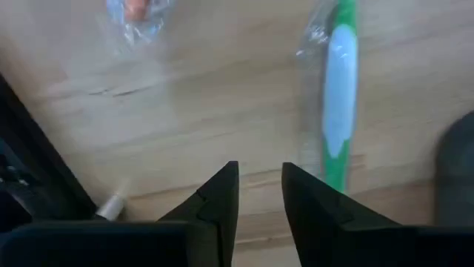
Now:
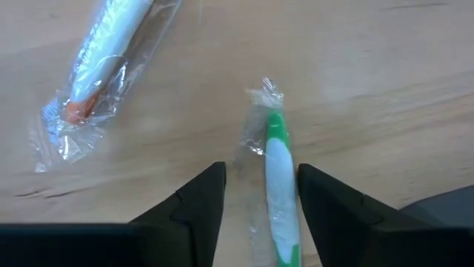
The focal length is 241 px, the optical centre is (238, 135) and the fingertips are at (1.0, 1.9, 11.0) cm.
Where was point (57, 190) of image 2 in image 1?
[122, 88]
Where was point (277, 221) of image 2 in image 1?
[331, 118]
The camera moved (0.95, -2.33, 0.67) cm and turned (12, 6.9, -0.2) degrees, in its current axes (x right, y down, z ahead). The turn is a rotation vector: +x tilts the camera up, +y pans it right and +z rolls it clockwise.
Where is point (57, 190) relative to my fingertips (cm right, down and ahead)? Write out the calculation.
Same point in image 1: (122, 88)
Lens distortion: small
Without the rotation = (122, 88) rotated by (-12, -6.9, 0.2) degrees = (87, 137)
Shift in y = 137 − 190 = -53 px
Pixels from centre = 137 − 135 = 2 px
Depth = (focal length × move down − pixels from centre × move ahead) / shift = (241 × (-2.33) − 2 × 0.67) / (-53) = (-561.53 − 1.34) / (-53) = -562.87 / (-53) = 10.6 cm
Right of the camera = (x − centre x) × depth / focal length = (57 − 238) × 10.6 / 241 = -8.0 cm
Down from the camera = (y − centre y) × depth / focal length = (190 − 135) × 10.6 / 241 = 2.4 cm
Offset = (right, down, depth) − fingertips = (-8.0, 2.4, 10.6) − (1.0, 1.9, 11.0) = (-9.0, 0.5, -0.4) cm
Between the fingers? no
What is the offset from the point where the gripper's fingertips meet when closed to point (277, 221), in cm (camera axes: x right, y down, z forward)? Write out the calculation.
Same point in image 1: (331, 118)
Lens distortion: small
Without the rotation = (331, 118) rotated by (-12, -6.9, 0.2) degrees = (299, 169)
Shift in y = 169 − 221 = -52 px
Pixels from centre = 169 − 135 = 34 px
Depth = (focal length × move down − pixels from centre × move ahead) / shift = (241 × (-2.33) − 34 × 0.67) / (-52) = (-561.53 − 22.78) / (-52) = -584.31 / (-52) = 11.2 cm
Right of the camera = (x − centre x) × depth / focal length = (277 − 238) × 11.2 / 241 = 1.8 cm
Down from the camera = (y − centre y) × depth / focal length = (221 − 135) × 11.2 / 241 = 4.0 cm
Offset = (right, down, depth) − fingertips = (1.8, 4.0, 11.2) − (1.0, 1.9, 11.0) = (0.8, 2.1, 0.2) cm
Between the fingers? no
